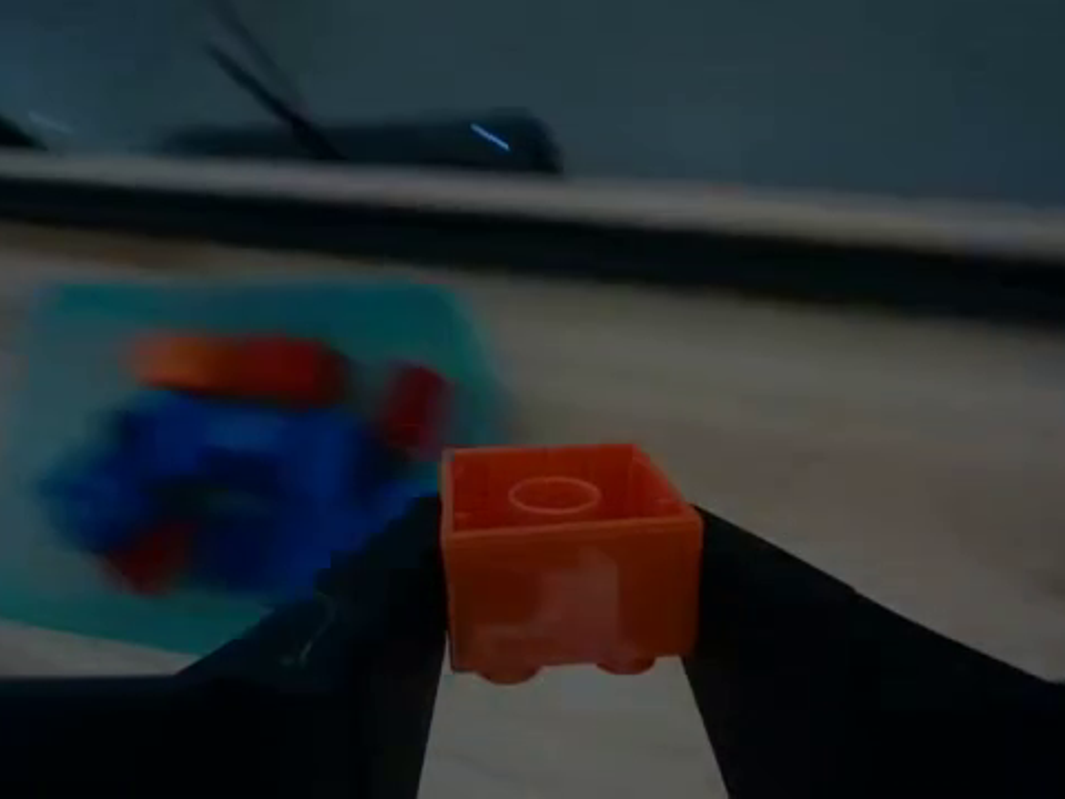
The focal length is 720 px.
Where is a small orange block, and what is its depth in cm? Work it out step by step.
Position in the image: (571, 529)
Opposite edges: (443, 567), (701, 559)
Span in the image = √((701 − 443)² + (567 − 559)²) = 258 px
Actual span ≈ 3.0 cm
Distance = focal length × actual span / span in the image = 720 × 3.0 / 258 = 8.4 cm
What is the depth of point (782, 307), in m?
0.260
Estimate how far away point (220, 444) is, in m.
0.279
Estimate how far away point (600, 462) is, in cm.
10.8
